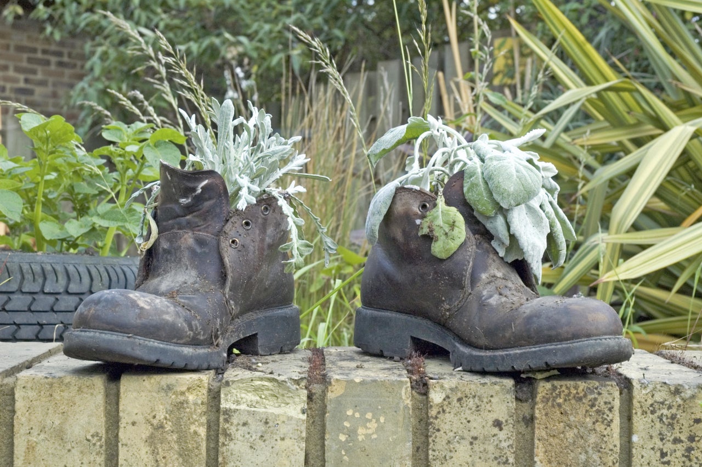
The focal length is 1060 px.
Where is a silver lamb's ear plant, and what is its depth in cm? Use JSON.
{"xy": [485, 189], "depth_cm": 105.4}
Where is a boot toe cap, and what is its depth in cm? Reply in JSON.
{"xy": [142, 318], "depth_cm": 97.2}
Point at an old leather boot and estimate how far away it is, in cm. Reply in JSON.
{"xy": [471, 301], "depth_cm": 105.1}
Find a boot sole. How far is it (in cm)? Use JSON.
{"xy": [478, 359], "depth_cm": 101.5}
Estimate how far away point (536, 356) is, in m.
0.981
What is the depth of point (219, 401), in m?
0.992
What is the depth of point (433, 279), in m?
1.076
